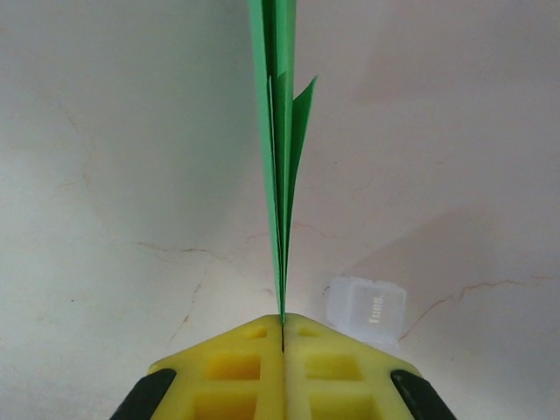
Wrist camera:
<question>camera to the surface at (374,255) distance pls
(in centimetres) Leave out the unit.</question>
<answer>21.5</answer>
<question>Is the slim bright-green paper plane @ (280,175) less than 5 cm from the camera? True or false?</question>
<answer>False</answer>
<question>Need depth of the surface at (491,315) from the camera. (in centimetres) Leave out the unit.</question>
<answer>25.4</answer>
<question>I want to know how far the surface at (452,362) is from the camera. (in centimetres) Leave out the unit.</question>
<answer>23.9</answer>
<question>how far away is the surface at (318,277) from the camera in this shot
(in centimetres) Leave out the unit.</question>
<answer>20.0</answer>
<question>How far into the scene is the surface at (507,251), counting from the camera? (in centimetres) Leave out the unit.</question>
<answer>26.2</answer>
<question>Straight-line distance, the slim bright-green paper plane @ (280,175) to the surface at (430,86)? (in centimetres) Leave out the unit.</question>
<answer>20.3</answer>
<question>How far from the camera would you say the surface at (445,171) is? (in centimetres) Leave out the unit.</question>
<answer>23.9</answer>
